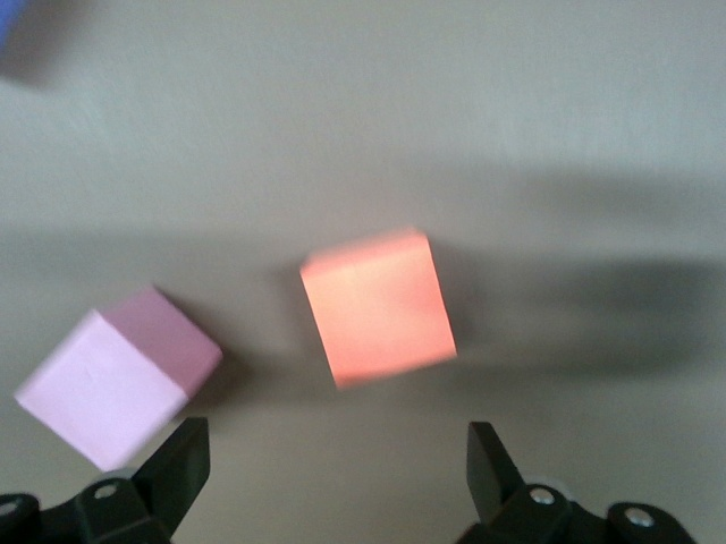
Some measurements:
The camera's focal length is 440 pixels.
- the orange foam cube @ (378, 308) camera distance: 21.0 centimetres
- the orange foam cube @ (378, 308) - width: 6.1 centimetres
